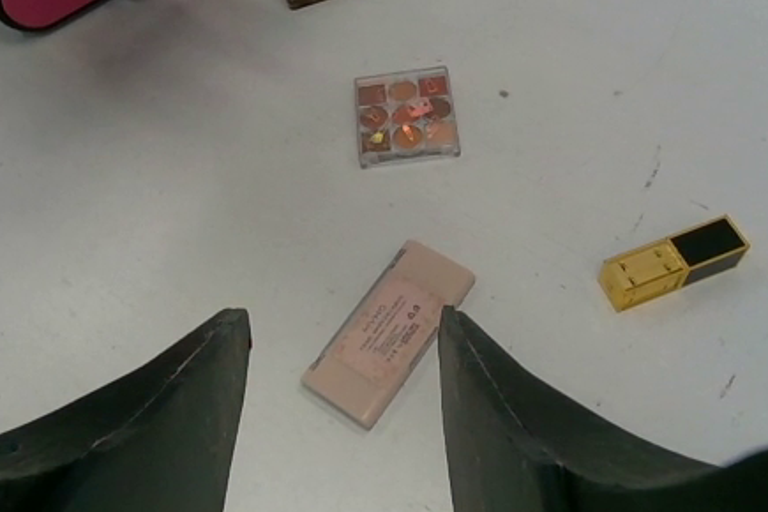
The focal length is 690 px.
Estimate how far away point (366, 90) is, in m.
0.478
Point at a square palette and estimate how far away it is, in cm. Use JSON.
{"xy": [403, 108], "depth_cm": 46.4}
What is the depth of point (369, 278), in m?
0.409
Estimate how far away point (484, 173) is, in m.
0.436
